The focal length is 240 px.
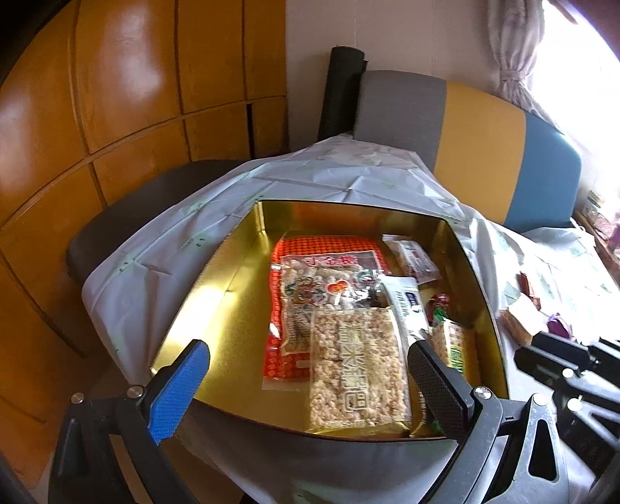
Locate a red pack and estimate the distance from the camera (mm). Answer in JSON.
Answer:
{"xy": [329, 244], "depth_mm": 317}

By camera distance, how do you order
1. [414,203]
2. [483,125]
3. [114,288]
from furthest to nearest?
[483,125] → [414,203] → [114,288]

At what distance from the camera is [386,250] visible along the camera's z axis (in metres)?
0.31

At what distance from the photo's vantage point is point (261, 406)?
171mm

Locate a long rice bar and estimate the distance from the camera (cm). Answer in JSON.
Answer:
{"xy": [357, 372], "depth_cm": 16.6}

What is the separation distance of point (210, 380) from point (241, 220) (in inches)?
7.65

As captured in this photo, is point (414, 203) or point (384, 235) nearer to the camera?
point (384, 235)

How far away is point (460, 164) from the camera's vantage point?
0.76m

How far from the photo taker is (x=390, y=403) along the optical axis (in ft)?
0.49

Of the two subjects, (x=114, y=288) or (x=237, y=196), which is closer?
(x=114, y=288)

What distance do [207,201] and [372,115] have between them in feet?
2.69

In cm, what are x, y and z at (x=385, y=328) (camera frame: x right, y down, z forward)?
(6.6, 4.9, 19.0)

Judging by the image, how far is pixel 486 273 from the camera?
0.916 feet

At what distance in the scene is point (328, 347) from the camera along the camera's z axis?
18.1 centimetres

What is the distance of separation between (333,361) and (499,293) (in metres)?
0.25

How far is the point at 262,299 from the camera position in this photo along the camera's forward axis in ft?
0.86

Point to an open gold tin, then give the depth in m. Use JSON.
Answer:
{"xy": [240, 248], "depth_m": 0.300}

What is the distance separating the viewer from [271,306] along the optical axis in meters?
0.23

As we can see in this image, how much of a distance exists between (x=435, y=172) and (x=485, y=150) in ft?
0.84

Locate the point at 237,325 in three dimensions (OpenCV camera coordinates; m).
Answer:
(-0.073, 0.057, 0.236)
